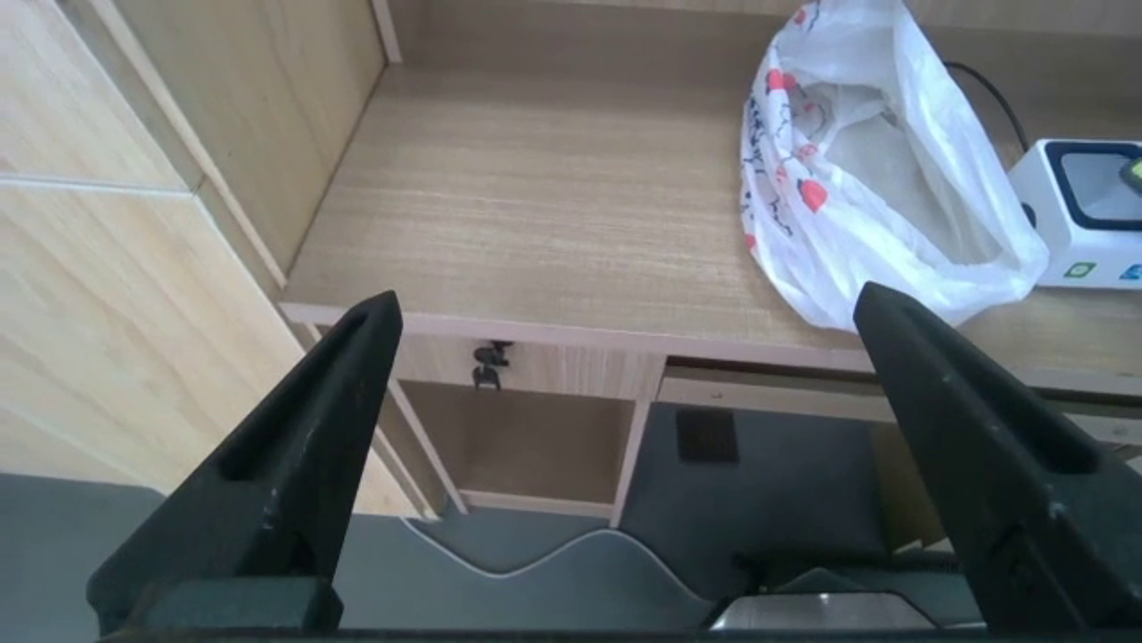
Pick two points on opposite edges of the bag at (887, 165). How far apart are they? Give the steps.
Physical size ≈ 21.1 cm
Edge pixels: (748, 238), (977, 118)
Size in the image = √((977 − 748)² + (238 − 118)²) = 259 px
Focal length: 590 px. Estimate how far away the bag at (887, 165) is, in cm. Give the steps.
Distance = focal length × physical size / size in the image = 590 × 21.1 / 259 = 48.1 cm
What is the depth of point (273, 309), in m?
0.47
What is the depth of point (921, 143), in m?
0.51
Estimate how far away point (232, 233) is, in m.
0.41
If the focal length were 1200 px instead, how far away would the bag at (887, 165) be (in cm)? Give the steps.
Distance = focal length × physical size / size in the image = 1200 × 21.1 / 259 = 97.8 cm
